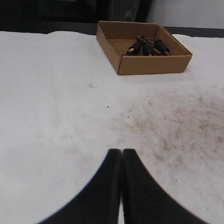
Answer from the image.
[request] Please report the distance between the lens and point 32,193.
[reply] 235 mm.
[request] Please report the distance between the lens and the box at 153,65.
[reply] 432 mm.
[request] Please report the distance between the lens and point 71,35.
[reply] 505 mm.
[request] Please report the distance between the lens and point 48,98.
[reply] 342 mm.
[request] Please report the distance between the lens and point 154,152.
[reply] 301 mm.
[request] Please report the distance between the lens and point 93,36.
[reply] 522 mm.
